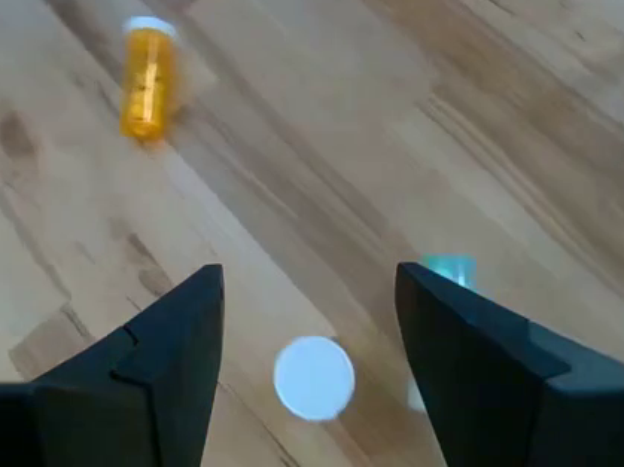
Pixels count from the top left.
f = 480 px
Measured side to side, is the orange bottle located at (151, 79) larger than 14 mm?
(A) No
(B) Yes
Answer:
B
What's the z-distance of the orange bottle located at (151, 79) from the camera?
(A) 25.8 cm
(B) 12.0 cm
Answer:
A
